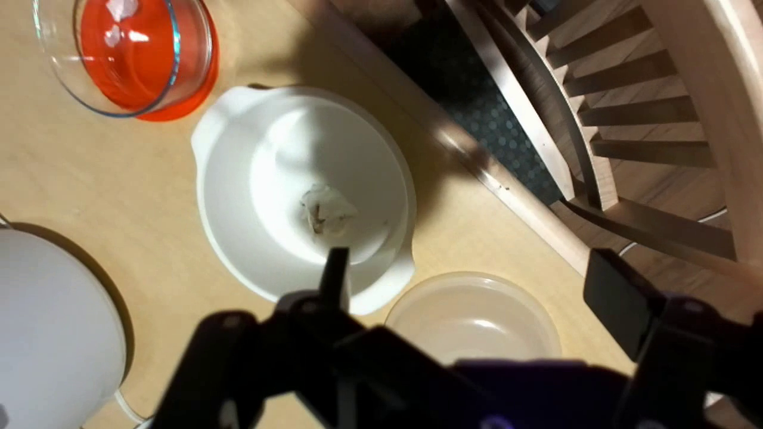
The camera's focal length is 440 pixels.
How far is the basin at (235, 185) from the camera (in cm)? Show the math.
True size ≈ 21.8 cm
Edge pixels: (196, 199), (416, 201)
Apparent size = √((416 − 196)² + (201 − 199)²) = 220 px
Distance = focal length × true size ÷ apparent size = 440 × 21.8 ÷ 220 = 43.6 cm
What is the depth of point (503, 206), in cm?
46.0
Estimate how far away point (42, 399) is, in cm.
42.6
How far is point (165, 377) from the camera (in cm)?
57.9
